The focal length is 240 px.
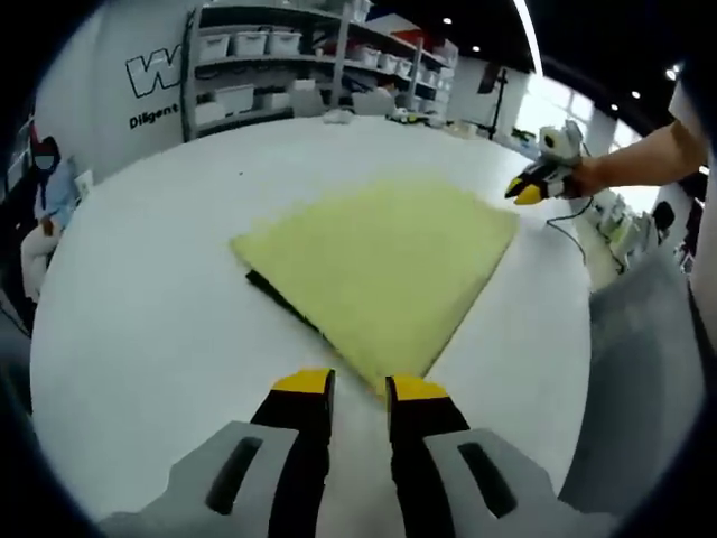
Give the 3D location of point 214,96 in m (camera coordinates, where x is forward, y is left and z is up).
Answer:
(1.395, 1.330, 1.534)

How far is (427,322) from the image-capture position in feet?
0.611

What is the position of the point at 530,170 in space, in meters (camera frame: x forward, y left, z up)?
(0.312, -0.290, 0.169)

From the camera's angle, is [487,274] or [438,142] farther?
[438,142]

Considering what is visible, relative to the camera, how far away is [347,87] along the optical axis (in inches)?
107.79

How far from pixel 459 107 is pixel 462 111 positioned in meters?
0.116

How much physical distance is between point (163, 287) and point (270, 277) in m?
0.119

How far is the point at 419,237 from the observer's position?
0.896 ft

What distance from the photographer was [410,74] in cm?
265.8

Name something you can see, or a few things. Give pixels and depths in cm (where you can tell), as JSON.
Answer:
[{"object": "template", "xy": [275, 294], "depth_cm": 19.1}, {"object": "white round table", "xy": [146, 303]}, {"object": "garment", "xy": [381, 275], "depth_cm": 21.8}]

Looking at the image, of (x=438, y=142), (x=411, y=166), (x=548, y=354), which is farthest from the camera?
(x=438, y=142)

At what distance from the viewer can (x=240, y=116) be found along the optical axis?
1.508m

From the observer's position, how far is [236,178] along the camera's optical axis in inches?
14.02

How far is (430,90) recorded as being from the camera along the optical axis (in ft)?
10.999

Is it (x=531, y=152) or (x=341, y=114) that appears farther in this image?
(x=531, y=152)

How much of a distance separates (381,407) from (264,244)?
185 millimetres

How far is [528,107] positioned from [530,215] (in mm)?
5601

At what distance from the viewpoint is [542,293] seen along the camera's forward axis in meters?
0.233
